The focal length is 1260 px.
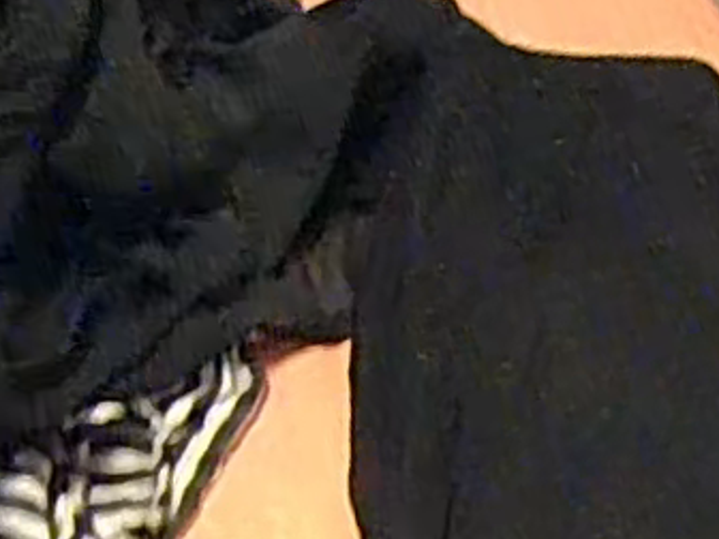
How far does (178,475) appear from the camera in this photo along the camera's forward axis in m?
0.575

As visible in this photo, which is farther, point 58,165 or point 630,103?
point 630,103

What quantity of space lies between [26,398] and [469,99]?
28.6cm

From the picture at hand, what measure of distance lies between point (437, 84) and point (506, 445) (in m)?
0.215

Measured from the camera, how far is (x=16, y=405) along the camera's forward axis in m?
0.569

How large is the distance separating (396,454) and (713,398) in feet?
0.517

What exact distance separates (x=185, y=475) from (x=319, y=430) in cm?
6.6

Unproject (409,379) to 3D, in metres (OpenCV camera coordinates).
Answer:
(0.025, 0.054, 0.624)

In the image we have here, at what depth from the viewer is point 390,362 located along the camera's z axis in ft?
2.073

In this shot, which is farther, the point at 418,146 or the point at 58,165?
the point at 418,146

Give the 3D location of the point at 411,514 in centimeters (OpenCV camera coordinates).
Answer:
(2.4, 11.0, 57.0)

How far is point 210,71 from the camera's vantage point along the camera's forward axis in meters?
0.672

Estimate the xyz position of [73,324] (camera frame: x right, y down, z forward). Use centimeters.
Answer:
(-13.2, 2.5, 60.1)

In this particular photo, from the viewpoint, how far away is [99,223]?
0.625 m

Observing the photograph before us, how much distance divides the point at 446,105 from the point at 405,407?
0.590ft

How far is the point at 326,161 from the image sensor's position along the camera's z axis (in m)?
0.674

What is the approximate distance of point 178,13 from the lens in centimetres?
67.6

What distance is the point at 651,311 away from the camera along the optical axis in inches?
25.19

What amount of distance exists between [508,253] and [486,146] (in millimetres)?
64

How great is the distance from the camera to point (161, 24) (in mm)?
669

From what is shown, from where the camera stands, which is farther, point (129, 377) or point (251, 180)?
point (251, 180)
